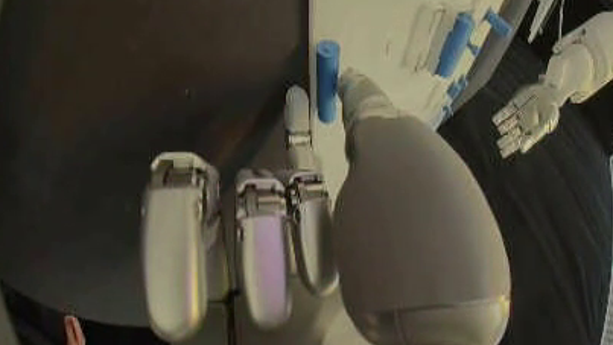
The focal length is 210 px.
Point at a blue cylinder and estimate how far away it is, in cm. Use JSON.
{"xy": [327, 79], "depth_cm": 12.6}
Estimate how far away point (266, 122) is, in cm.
14.2
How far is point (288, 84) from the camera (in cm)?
13.3
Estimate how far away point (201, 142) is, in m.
0.12
